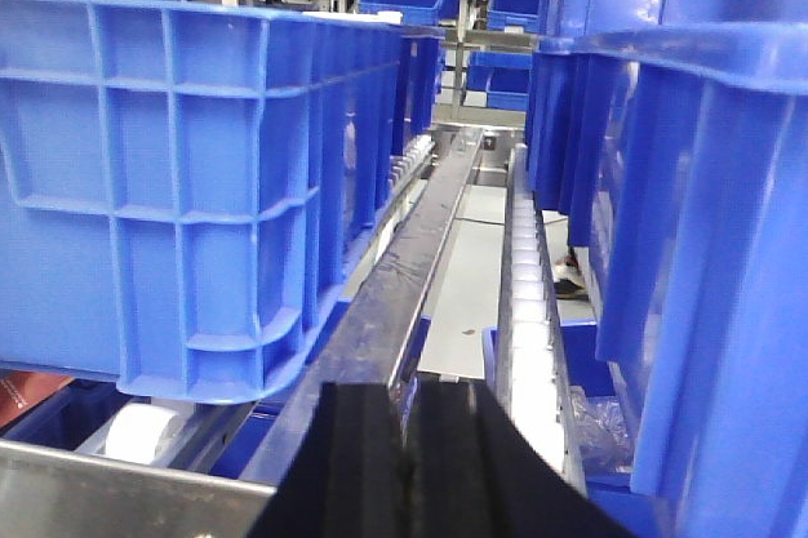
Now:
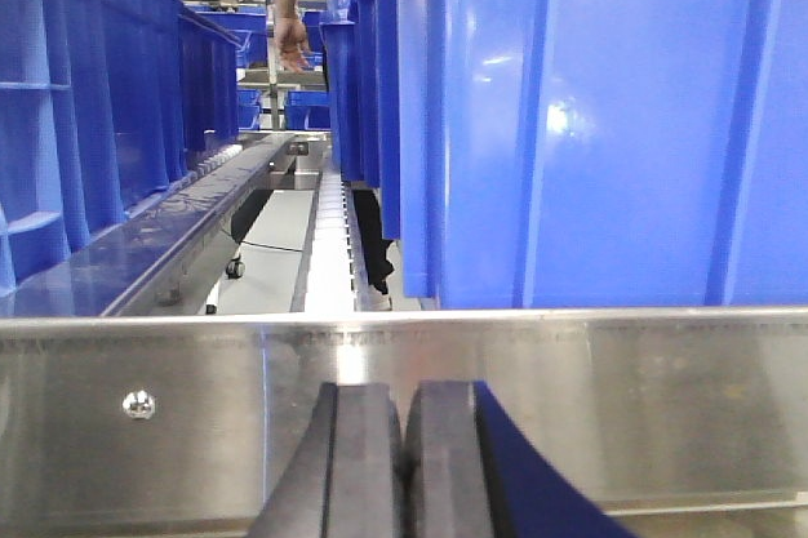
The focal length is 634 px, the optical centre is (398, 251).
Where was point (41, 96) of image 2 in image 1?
[298, 209]
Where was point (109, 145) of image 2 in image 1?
[338, 215]
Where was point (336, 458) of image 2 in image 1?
moved
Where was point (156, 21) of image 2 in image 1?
[383, 60]
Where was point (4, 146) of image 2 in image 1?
[266, 262]
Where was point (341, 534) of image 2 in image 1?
moved
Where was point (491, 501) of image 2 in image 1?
on the gripper
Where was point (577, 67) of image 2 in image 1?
out of view
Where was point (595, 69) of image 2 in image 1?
out of view
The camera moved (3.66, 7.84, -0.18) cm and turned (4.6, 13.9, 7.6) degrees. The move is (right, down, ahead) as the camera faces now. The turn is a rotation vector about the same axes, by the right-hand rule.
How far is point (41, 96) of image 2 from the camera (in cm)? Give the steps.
In image 1: (298, 209)
Lens distortion: small
With the camera's turn undone = (298, 209) rotated by (-4.6, -13.9, -7.6) degrees = (130, 284)
Disparity in y = 284 − 96 = 188 px
Pixels from centre = 284 − 251 = 33 px
Depth = (focal length × move down − pixels from centre × move ahead) ÷ disparity = (634 × 7.84 − 33 × (-0.18)) ÷ 188 = (4970.56 − (-5.94)) ÷ 188 = 4976.5 ÷ 188 = 26.5 cm
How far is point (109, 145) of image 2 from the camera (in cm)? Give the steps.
In image 1: (338, 215)
Lens distortion: small
With the camera's turn undone = (338, 215) rotated by (-4.6, -13.9, -7.6) degrees = (175, 285)
Disparity in y = 285 − 145 = 140 px
Pixels from centre = 285 − 251 = 34 px
Depth = (focal length × move down − pixels from centre × move ahead) ÷ disparity = (634 × 7.84 − 34 × (-0.18)) ÷ 140 = (4970.56 − (-6.12)) ÷ 140 = 4976.68 ÷ 140 = 35.5 cm
